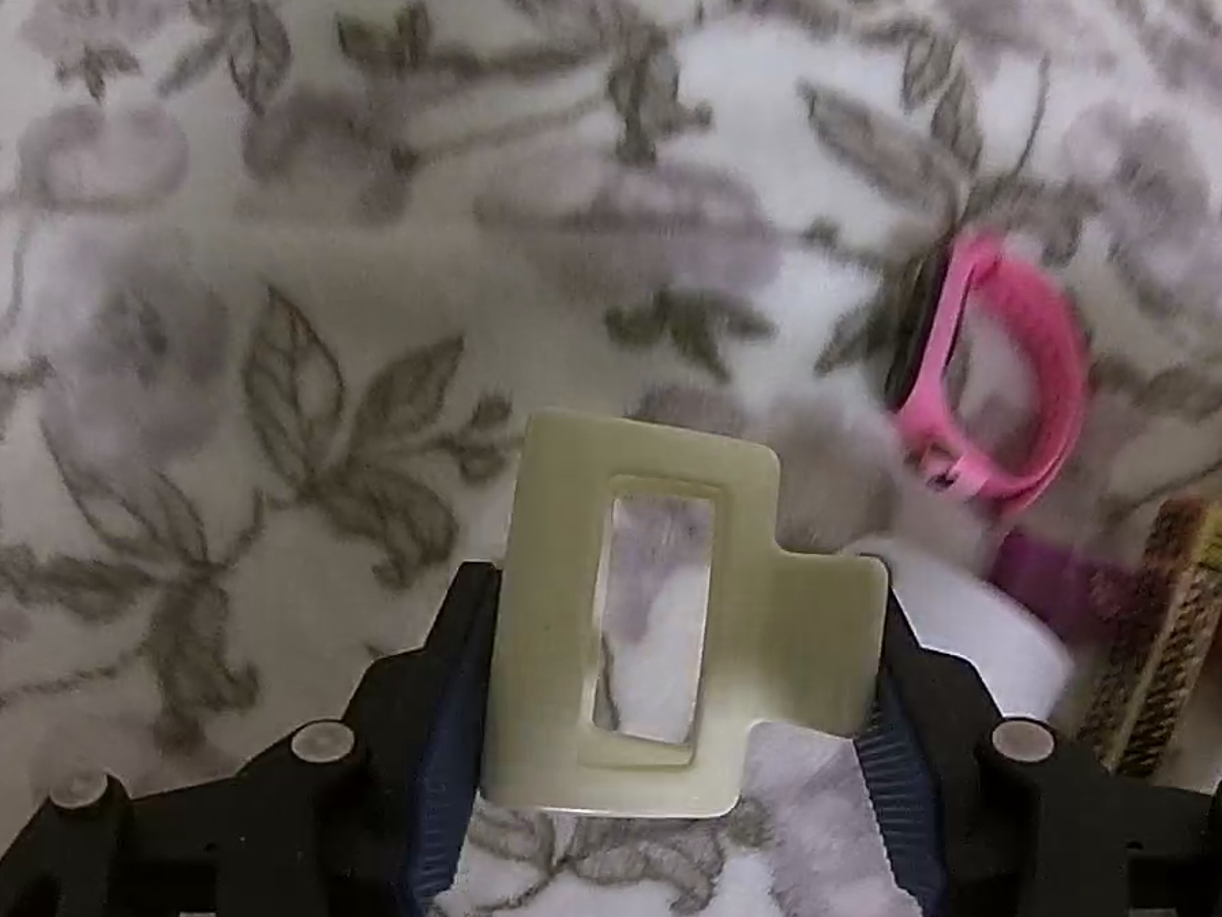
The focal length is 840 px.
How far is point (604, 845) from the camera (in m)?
0.163
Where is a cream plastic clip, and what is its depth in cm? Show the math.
Location: (790, 624)
Endpoints: (498, 603), (877, 658)
Span in pixels = sqrt((877 - 498)**2 + (658 - 603)**2) = 383 px
True span ~ 4.7 cm
Distance = focal length * true span / span in pixels = 840 * 4.7 / 383 = 10.3 cm
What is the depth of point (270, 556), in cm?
17.6
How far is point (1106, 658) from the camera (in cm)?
18.3
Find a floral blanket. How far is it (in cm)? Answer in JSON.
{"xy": [313, 70], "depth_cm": 22.3}
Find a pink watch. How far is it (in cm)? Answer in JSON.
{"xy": [973, 266], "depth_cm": 19.7}
